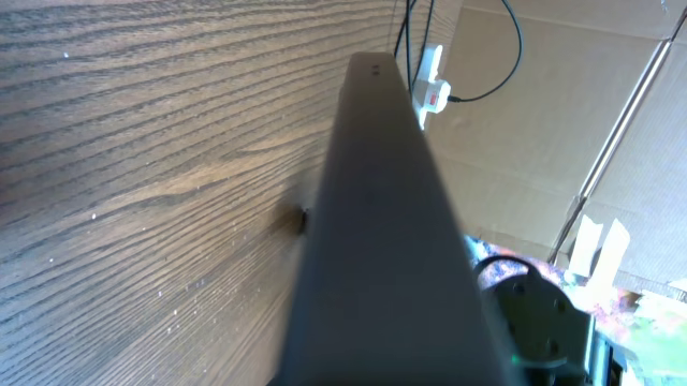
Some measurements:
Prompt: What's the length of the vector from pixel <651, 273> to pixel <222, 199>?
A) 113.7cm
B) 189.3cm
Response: A

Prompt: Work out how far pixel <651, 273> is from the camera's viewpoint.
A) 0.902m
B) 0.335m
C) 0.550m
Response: A

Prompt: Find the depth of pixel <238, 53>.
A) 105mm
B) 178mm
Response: B

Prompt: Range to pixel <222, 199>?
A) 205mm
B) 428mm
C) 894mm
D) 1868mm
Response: A

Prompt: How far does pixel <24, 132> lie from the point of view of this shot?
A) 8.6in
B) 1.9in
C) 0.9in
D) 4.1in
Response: D

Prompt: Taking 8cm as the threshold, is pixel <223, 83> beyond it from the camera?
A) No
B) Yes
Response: B

